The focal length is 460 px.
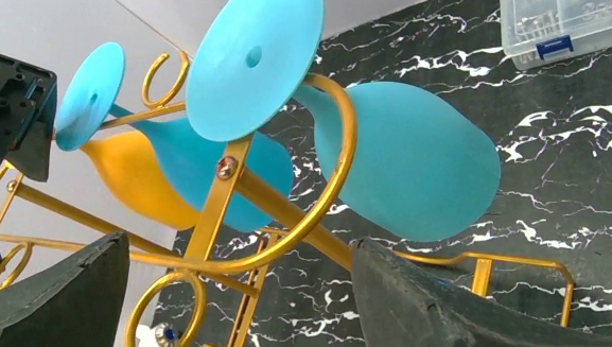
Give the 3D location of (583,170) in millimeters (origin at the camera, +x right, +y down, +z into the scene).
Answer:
(238, -2, 428)

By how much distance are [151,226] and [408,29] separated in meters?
0.471

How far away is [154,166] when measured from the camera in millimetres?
369

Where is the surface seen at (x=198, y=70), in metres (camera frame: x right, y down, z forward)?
(-0.049, -0.046, 0.205)

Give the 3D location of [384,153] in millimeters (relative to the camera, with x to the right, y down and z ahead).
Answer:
(37, -10, 232)

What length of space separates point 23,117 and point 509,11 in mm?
466

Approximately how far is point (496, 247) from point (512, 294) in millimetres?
44

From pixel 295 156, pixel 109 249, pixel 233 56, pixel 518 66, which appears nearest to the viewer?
pixel 109 249

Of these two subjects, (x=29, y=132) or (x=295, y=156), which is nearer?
(x=29, y=132)

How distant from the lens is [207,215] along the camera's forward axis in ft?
0.532

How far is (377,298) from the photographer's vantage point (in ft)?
0.416

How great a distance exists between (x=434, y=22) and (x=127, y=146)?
424mm

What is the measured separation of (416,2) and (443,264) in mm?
367

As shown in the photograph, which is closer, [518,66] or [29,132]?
[29,132]

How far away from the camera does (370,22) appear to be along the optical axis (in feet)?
2.222

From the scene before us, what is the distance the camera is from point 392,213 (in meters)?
0.257

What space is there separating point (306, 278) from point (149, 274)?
283mm

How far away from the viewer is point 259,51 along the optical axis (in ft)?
0.614

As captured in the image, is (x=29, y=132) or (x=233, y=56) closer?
(x=233, y=56)

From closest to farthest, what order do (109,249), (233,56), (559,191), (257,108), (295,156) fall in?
(109,249)
(257,108)
(233,56)
(559,191)
(295,156)

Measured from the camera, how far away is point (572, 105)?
46.0 cm

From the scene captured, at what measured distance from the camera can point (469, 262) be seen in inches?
17.47

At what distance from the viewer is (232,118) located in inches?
6.99
